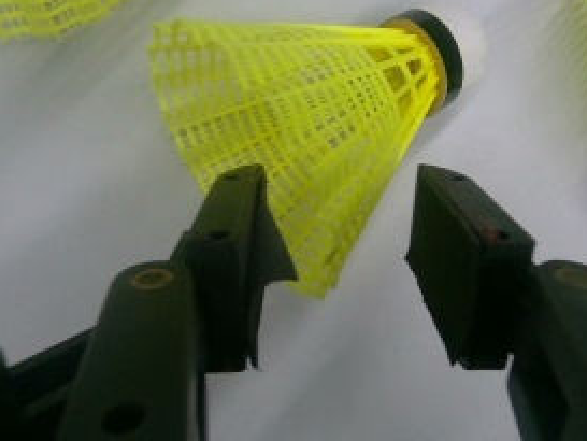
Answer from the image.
> Tell me whether the surface at (18, 422) is closer to the camera than the surface at (583, 11).
yes
> Depth to the surface at (379, 54), please. I need it in cm. Leave out the unit.
9.4
> What depth would a depth sensor at the camera report for the surface at (59, 209), in cm? Leave out the unit.
12.5
> Is the camera more than 6 cm away from the surface at (220, 343)?
yes
> Depth estimate for the surface at (93, 343), please. I need it in cm. Leave out the unit.
6.3
> Camera distance of the surface at (448, 246), in cm? Leave out the unit.
8.7
